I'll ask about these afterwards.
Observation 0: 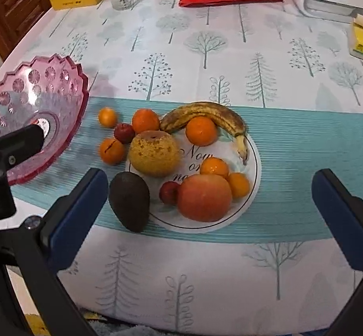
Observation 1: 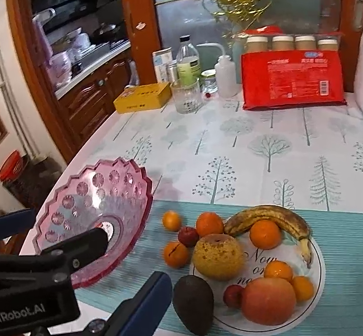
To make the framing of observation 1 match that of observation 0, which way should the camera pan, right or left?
right

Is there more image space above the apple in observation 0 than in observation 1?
no

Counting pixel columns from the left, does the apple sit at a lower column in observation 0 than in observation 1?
yes

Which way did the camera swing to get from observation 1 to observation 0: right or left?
right

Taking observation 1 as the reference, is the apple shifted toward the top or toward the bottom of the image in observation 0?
toward the top

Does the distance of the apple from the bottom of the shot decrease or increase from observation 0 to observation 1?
decrease

